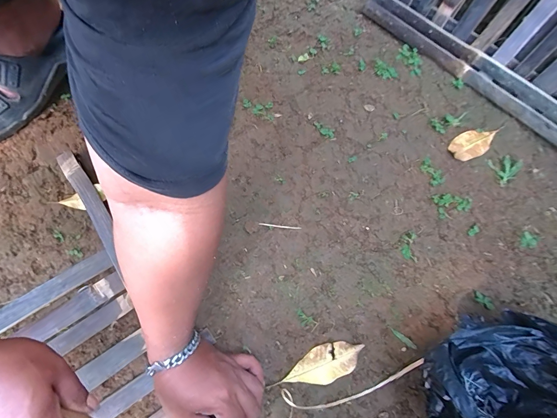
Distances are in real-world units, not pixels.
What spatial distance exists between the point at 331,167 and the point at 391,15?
38.9cm

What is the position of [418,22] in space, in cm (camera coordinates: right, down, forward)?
(28.1, -37.9, 67.5)

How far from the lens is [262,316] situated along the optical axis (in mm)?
439

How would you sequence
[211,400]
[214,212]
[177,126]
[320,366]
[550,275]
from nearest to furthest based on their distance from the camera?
[177,126]
[214,212]
[211,400]
[320,366]
[550,275]

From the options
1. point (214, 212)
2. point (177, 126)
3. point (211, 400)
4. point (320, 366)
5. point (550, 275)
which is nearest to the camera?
point (177, 126)

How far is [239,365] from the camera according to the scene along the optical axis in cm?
38.6

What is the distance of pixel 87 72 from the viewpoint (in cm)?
15.3

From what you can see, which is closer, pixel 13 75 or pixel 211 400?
pixel 211 400

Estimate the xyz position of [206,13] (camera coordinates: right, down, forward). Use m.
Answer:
(-0.032, -0.087, 0.138)

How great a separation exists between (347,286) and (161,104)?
1.273 ft

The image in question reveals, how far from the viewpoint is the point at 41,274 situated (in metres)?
0.416

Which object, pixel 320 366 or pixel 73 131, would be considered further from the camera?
pixel 73 131

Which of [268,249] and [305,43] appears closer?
[268,249]

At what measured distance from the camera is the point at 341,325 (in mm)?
451

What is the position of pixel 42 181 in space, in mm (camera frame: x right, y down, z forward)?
(-375, -43, 467)

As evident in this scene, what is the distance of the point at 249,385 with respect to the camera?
36.8 cm

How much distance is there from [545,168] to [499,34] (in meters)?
0.251

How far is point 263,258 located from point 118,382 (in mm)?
248

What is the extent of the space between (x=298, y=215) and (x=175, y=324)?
26.4 centimetres

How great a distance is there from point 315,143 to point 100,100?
0.444m

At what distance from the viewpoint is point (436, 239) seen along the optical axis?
1.713 feet

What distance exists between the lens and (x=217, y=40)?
152 mm

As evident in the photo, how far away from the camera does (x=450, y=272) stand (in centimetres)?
50.5
